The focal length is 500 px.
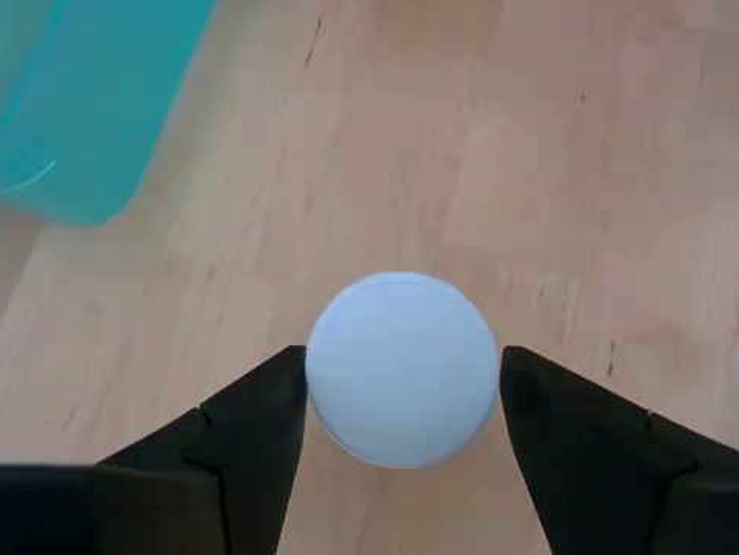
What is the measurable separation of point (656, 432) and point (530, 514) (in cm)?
9.9

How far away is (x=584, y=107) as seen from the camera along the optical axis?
19.1 centimetres

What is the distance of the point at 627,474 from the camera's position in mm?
64

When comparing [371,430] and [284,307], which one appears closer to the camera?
[371,430]

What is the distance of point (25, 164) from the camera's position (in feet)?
0.415

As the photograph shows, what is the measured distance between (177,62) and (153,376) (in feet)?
0.390

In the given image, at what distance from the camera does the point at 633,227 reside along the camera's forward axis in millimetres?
178

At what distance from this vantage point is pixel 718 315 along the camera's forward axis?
169mm

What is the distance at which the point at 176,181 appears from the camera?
183 millimetres

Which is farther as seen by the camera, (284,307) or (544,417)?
(284,307)

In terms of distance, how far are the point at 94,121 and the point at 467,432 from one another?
13.8cm

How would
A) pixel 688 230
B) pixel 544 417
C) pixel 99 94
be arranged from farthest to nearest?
pixel 688 230, pixel 99 94, pixel 544 417

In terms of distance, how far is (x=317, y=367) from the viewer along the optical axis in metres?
0.097

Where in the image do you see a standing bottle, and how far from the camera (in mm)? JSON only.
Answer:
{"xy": [401, 366], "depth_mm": 98}

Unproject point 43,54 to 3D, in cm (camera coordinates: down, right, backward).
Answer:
(-5.6, -8.2, -12.0)

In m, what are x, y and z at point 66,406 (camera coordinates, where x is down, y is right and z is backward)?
(0.043, -0.101, -0.160)

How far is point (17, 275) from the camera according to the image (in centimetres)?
17.2

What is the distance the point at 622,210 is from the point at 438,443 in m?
0.126
